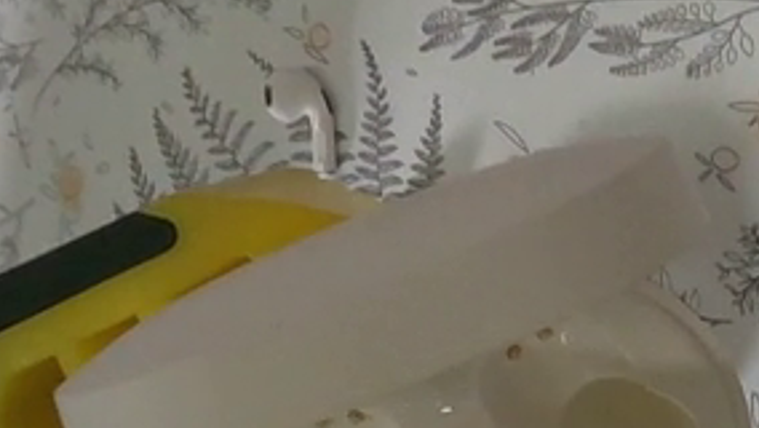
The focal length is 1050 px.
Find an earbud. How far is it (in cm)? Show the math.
Location: (295, 100)
Opposite edges: (273, 73), (336, 150)
Size in the image = sqrt((336 - 273)^2 + (150 - 73)^2) = 99 px
Actual size: about 2.8 cm
Depth = focal length * actual size / size in the image = 1050 * 2.8 / 99 = 29.7 cm
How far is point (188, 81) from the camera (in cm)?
33.4
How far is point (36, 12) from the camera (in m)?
0.38
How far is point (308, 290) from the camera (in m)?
0.08
